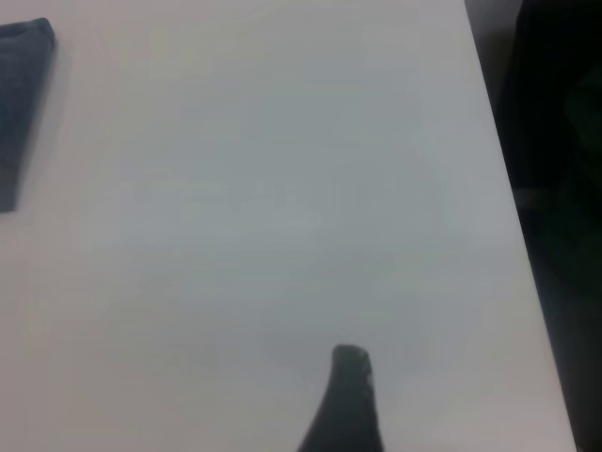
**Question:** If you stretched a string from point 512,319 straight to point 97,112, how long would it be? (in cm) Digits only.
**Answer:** 41.0

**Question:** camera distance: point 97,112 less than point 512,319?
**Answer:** No.

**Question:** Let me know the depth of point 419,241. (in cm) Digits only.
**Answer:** 46.3

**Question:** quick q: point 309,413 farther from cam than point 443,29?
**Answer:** No.

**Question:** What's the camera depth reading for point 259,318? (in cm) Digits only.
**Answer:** 43.1

